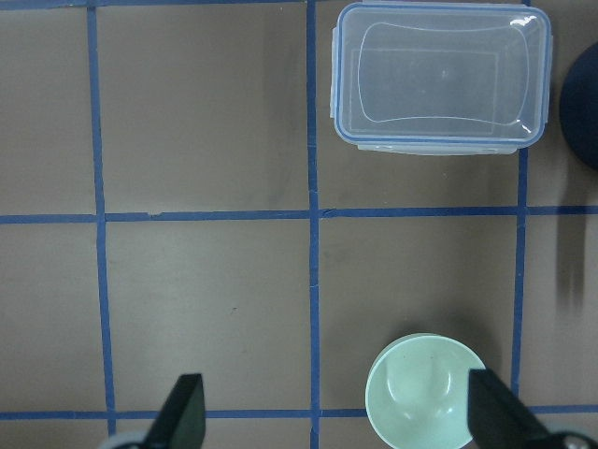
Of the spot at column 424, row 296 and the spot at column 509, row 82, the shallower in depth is the spot at column 509, row 82.
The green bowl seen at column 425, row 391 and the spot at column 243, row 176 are 33 centimeters apart.
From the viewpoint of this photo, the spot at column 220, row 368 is 51 centimeters away.
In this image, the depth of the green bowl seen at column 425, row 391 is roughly 50 centimeters.
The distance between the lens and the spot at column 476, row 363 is 45 centimeters.
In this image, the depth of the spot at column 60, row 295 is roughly 51 centimeters.
